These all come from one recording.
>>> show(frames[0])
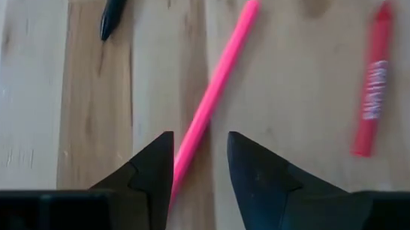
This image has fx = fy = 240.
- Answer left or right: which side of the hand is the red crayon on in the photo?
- Right.
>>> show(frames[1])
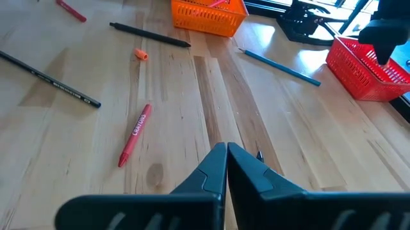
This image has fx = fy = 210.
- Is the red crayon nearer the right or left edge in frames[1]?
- Left.
